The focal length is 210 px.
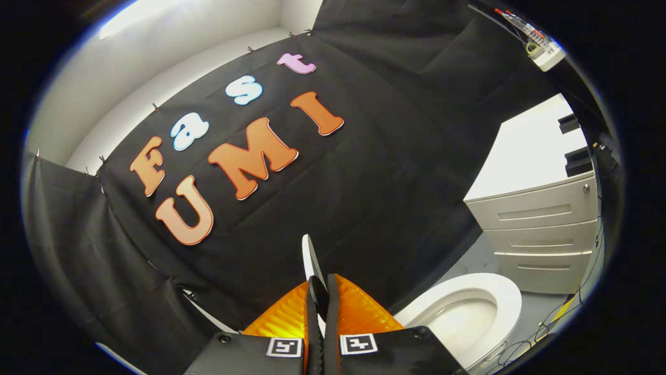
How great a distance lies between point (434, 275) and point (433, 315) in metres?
0.679

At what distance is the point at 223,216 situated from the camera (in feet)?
2.840

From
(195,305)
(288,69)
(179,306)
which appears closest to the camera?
(179,306)

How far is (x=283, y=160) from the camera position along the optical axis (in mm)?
943

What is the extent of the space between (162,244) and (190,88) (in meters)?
1.114

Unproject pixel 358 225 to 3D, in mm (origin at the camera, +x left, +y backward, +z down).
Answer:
(-126, -978, 207)

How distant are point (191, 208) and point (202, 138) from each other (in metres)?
0.420

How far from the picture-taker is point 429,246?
103.6 centimetres

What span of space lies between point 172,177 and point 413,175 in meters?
1.293

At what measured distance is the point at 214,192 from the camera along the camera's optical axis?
872 millimetres

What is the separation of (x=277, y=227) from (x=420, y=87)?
1295 mm

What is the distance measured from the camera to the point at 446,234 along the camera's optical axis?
1.063 metres

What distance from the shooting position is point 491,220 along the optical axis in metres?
0.444

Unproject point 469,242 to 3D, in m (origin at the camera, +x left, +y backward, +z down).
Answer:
(-0.889, -1.084, 0.393)

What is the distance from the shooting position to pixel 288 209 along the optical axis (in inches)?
36.36

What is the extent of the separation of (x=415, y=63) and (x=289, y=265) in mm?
1636

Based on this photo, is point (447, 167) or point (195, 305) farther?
point (447, 167)

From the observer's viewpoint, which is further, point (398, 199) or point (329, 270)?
point (398, 199)

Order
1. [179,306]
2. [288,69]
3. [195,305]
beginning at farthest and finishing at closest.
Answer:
[288,69] → [195,305] → [179,306]

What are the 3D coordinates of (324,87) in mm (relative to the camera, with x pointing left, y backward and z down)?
(41, -1101, -685)

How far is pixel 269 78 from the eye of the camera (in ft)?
3.450

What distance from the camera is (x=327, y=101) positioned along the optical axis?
1.078 metres
